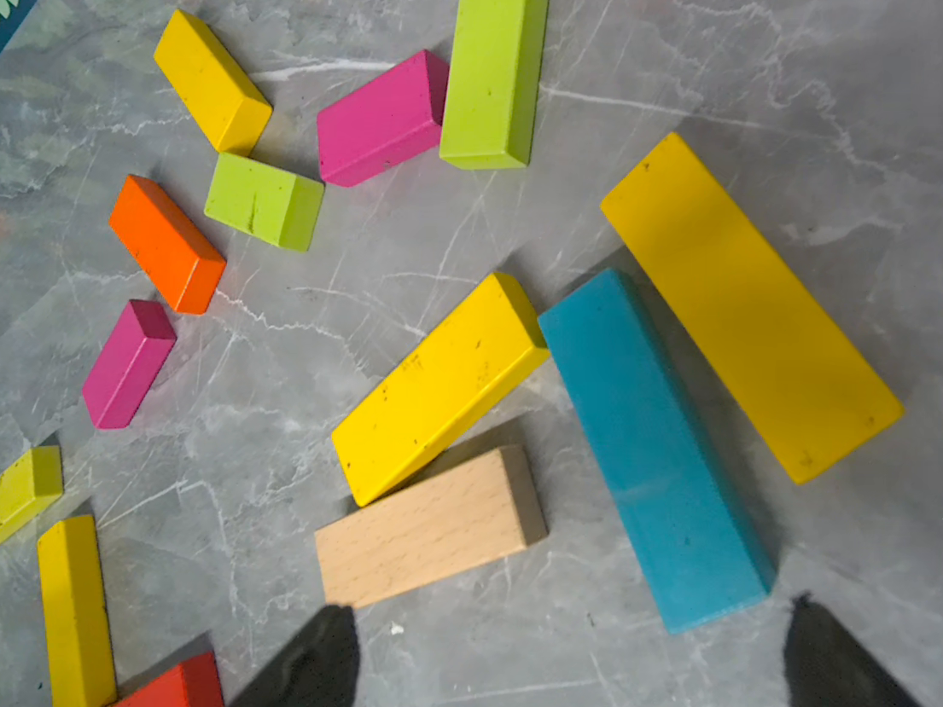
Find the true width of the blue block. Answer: Best guess: 1.2 in.
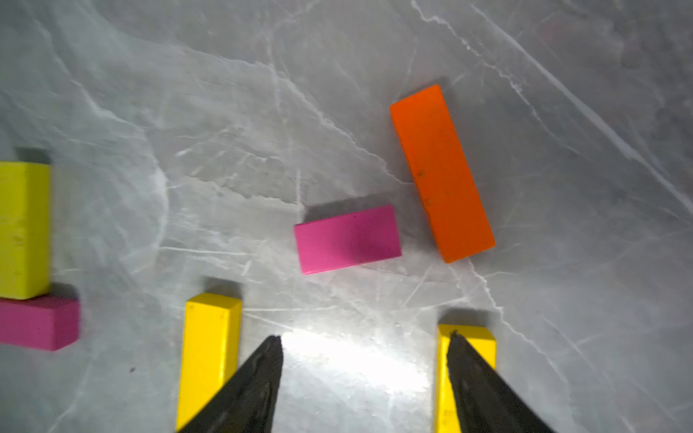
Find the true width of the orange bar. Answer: Best guess: 1.2 in.
